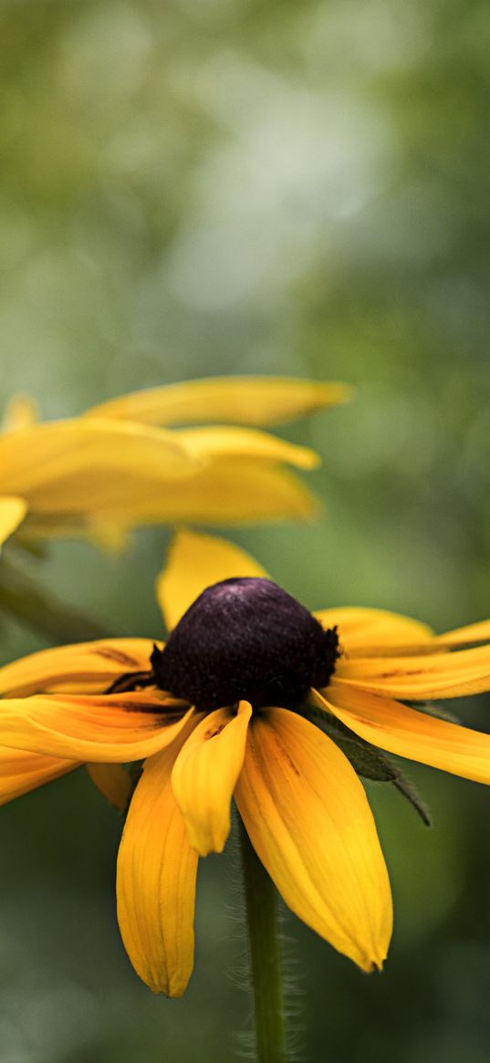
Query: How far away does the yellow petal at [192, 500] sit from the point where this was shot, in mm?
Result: 232
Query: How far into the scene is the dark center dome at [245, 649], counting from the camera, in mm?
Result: 176
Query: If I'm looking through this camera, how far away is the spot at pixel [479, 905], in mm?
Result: 284
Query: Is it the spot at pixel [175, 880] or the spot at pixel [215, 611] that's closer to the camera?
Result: spot at pixel [175, 880]
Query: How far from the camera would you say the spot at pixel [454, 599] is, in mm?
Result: 298
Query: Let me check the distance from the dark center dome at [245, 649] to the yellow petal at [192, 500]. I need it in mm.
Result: 59
